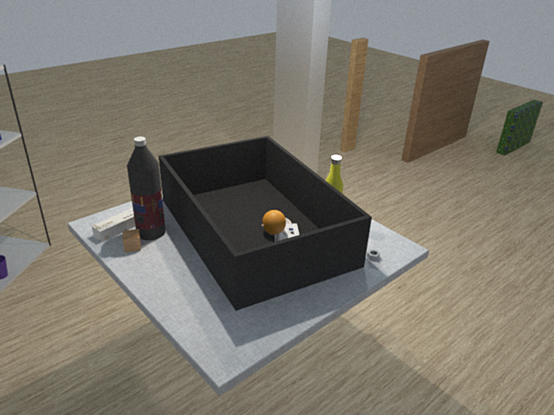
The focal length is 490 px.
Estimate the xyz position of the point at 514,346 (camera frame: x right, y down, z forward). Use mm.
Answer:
(1004, 589, 2076)

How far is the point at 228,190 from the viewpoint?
174.7cm

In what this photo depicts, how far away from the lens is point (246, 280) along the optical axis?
3.931 ft

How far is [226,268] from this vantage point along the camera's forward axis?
122.3 cm

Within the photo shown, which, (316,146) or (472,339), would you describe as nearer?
(472,339)

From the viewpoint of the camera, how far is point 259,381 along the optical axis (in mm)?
1883

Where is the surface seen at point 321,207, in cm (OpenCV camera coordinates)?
(13.7, -0.1, 151.1)

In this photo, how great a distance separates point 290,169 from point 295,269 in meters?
0.469

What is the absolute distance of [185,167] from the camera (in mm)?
1644

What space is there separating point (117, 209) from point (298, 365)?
3.064 feet

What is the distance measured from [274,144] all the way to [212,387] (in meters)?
0.892

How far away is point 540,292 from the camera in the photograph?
93.72 inches

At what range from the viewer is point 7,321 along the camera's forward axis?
210.5cm

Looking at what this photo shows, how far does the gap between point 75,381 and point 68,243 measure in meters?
0.947

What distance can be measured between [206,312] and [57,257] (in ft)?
5.181

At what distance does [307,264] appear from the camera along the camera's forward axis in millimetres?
1279

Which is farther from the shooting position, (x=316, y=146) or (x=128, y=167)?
(x=316, y=146)

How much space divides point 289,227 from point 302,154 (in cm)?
153.1

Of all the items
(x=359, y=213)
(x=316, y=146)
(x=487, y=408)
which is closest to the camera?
(x=359, y=213)

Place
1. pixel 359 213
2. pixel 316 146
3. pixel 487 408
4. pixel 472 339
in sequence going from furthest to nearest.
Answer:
1. pixel 316 146
2. pixel 472 339
3. pixel 487 408
4. pixel 359 213

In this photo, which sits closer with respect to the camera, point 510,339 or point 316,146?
point 510,339

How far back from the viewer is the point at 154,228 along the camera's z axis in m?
1.462

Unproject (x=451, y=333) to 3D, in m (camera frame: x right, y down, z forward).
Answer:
(0.755, 0.545, 2.133)
